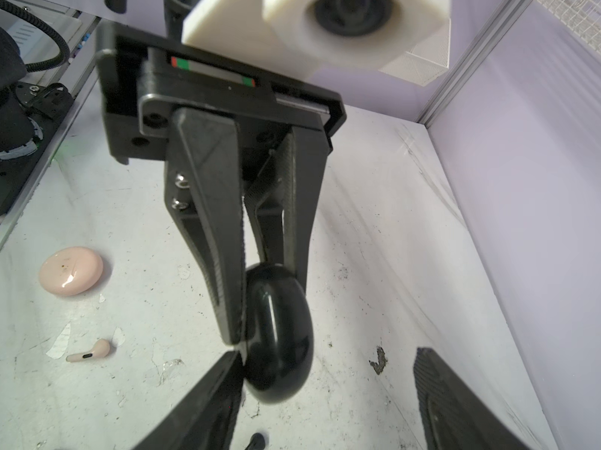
Operator: Shift the hand to face the small dark scrap at <379, 364>: how much over and up or down? Report lengths in m. Leave out the unit. Count right and down as positive.
Robot: (+0.071, +0.231)
Operator: Along the tool's pointing axis, how far past the tip is the small dark scrap at <379, 364>? Report lengths in m. Leave out the unit.
Robot: 0.164
